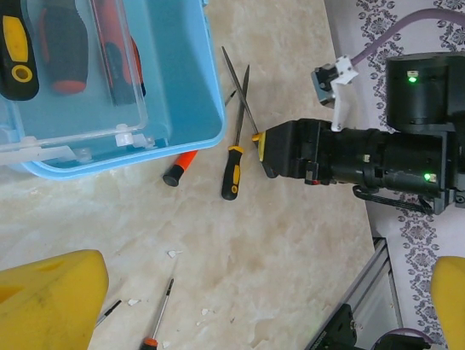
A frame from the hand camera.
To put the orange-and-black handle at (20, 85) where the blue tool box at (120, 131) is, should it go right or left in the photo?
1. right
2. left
1
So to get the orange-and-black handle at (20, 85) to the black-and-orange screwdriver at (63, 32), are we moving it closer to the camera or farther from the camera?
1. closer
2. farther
2
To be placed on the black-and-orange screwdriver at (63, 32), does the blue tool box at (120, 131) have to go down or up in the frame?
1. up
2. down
1
